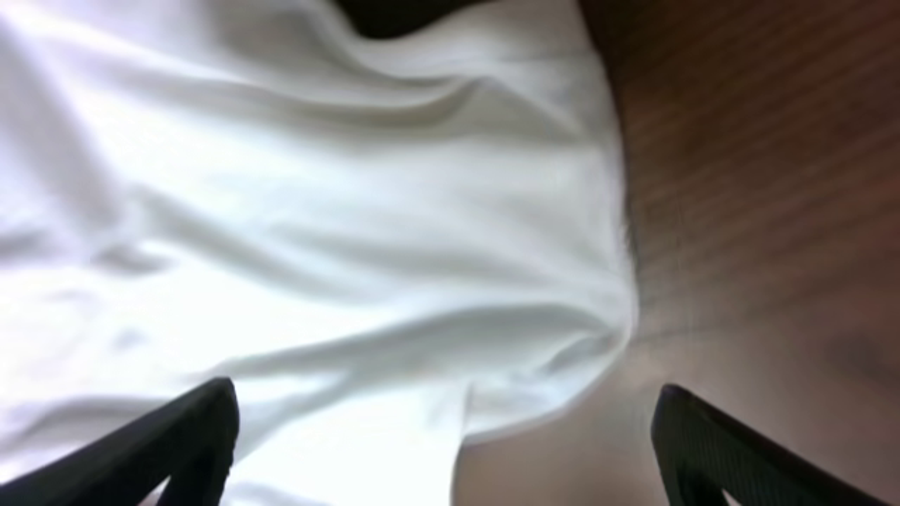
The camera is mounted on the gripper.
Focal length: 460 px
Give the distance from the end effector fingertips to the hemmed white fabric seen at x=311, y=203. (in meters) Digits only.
0.10
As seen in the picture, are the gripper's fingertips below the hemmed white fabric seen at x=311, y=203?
yes
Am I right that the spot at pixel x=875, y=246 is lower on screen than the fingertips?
no
